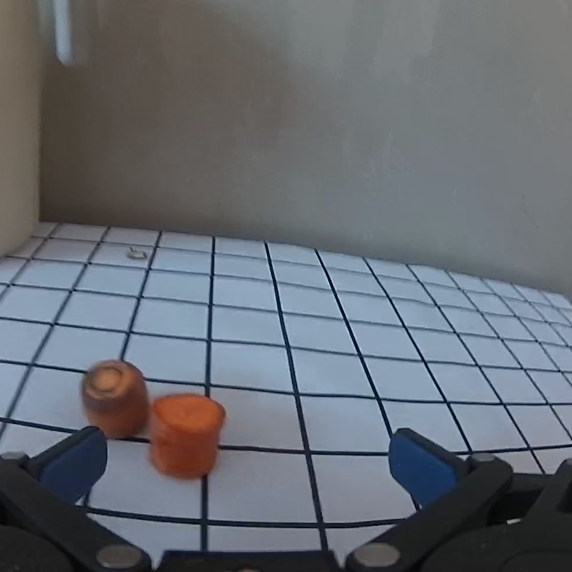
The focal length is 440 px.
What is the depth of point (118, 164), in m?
0.365
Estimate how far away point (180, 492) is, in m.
0.169
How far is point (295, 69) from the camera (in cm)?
33.0
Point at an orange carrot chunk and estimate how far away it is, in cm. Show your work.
Pixel: (187, 422)
Edges: (176, 477), (192, 394)
Size in the image = sqrt((192 - 176)^2 + (477 - 394)^2) = 85 px
Physical size ≈ 3.6 cm
Distance = focal length * physical size / size in the image = 440 * 3.6 / 85 = 18.6 cm
